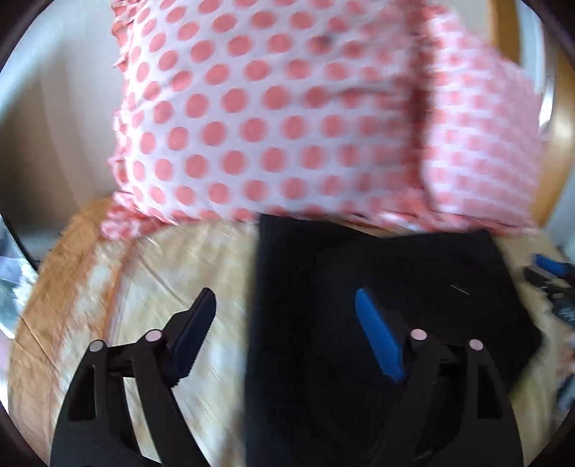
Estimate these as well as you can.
From this vantage point, how far off is the spot at pixel <424, 84>? Give it in inches.
Around 10in.

Distance of the spot at pixel <204, 218> from the lens? Give it in inches.
Around 11in.

closer one? the spot at pixel <163, 283> / the spot at pixel <197, 309>
The spot at pixel <197, 309>.

I'd like to know the distance between the spot at pixel <424, 84> and the spot at pixel <163, 283>. Give it in inches.
Around 19in.

Tell me the distance from the viewpoint to the spot at pixel <312, 168>. Give it in inches.
Around 10in.

Not the pixel distance, the real one: how far is the spot at pixel <139, 159> from the spot at pixel <204, 218>? Give it in inches.
Around 5in.

Checking: how far is the spot at pixel <193, 260> from my camera right now? Give it in inches.
Around 9in.

Estimate the camera's range to the spot at pixel <139, 159>. Give it in inches.
Around 9in.

